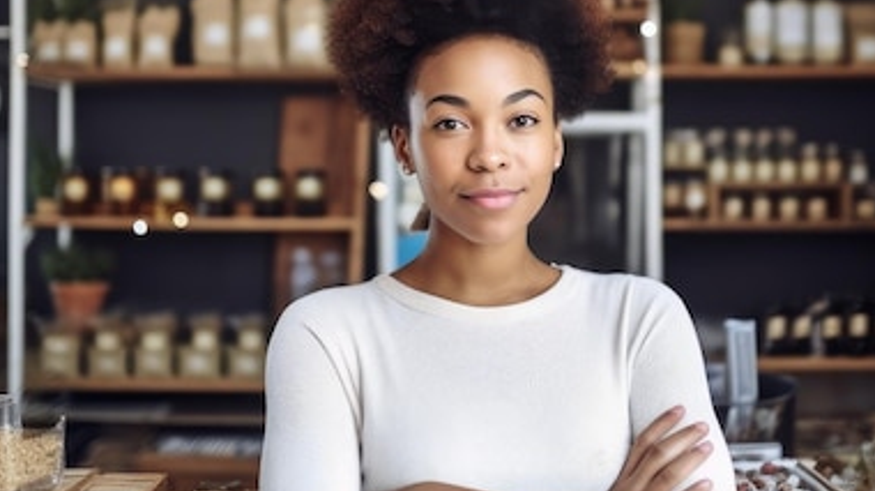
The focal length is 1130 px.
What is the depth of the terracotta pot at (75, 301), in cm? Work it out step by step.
Edges: (49, 288), (109, 288)
Actual size ≈ 18.3 cm
Size in pixels = 109 − 49 = 60 px
Distance = focal length × actual size / size in pixels = 1130 × 18.3 / 60 = 344.6 cm
